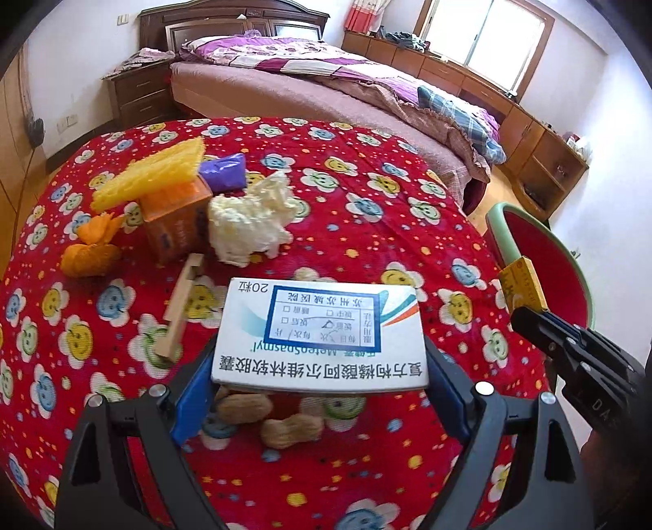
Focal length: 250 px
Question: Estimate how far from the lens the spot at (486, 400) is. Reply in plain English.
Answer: That's 6.2 centimetres.

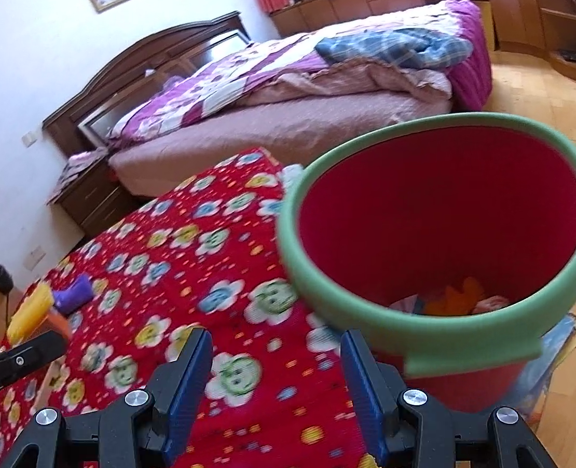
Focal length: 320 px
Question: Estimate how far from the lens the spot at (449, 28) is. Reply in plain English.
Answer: That's 90.7 centimetres.

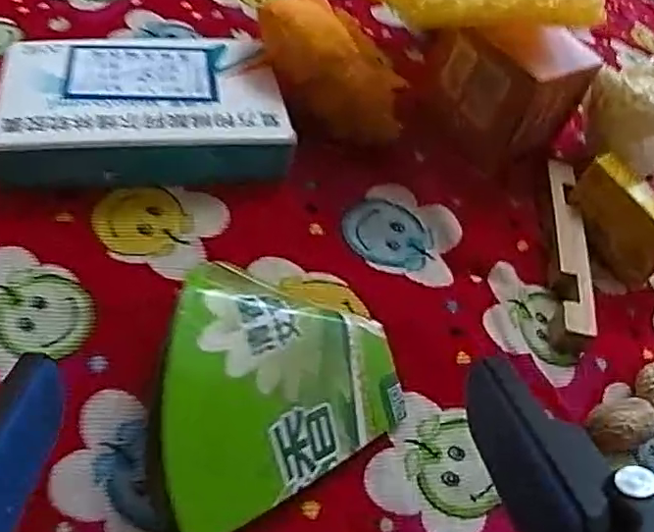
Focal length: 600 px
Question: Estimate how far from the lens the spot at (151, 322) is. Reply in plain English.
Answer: That's 15.0 centimetres.

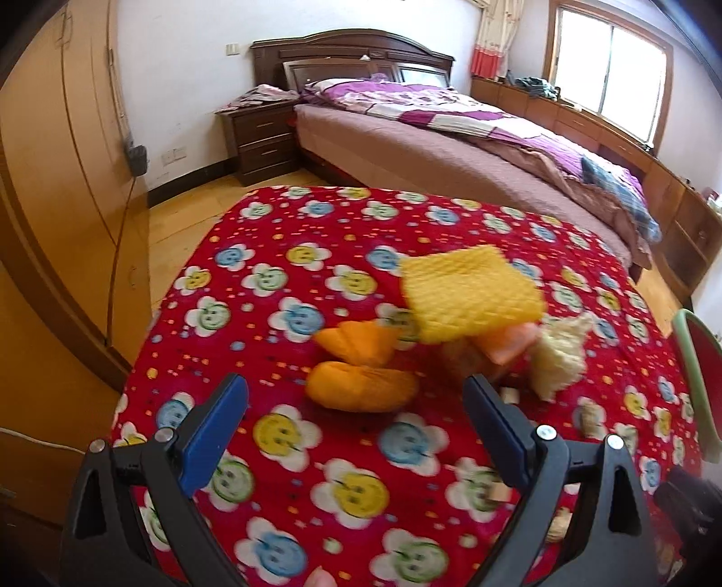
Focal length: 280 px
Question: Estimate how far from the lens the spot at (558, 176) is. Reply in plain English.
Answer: That's 64.5 centimetres.

